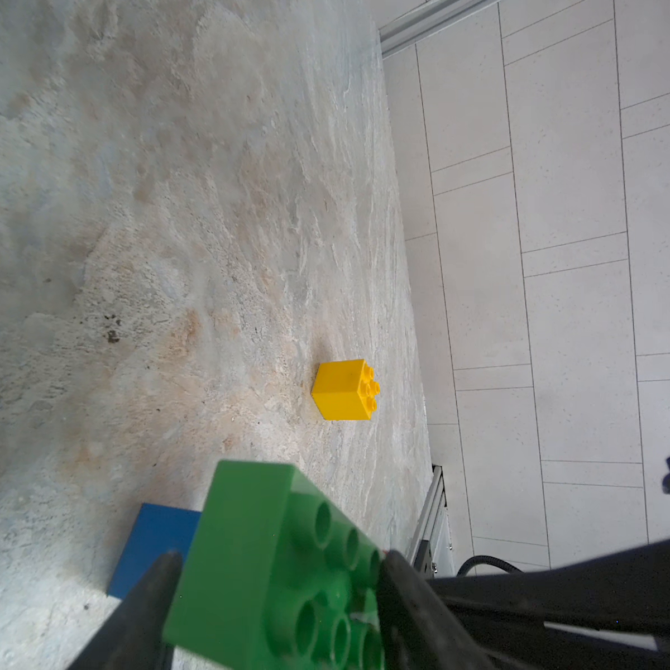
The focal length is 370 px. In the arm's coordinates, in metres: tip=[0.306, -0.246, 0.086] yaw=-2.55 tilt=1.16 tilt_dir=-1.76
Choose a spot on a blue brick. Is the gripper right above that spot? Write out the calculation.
Blue brick: at (153, 539)
Spot straight below the gripper: (279, 564)
Offset right in the picture ≈ 0.013 m, ignoring height (the point only appears left of the landing spot because of the viewpoint)
Offset up in the picture ≈ -0.003 m
Picture right, in the arm's axes = (cos(yaw), sin(yaw)) = (cos(-2.55), sin(-2.55)) = (-0.830, -0.558)
Picture up, in the arm's axes = (-sin(yaw), cos(yaw)) = (0.558, -0.830)
Move = offset right × picture right + offset up × picture up = 0.013 × (-0.830, -0.558) + (-0.003) × (0.558, -0.830) = (-0.012, -0.005) m
Target = tip + move = (0.306, -0.246) + (-0.012, -0.005) = (0.294, -0.251) m
Distance to move = √((-0.012)² + (-0.005)²) = 0.013 m
Lined up (within 0.02 m)? 0.013 < 0.02, so yes
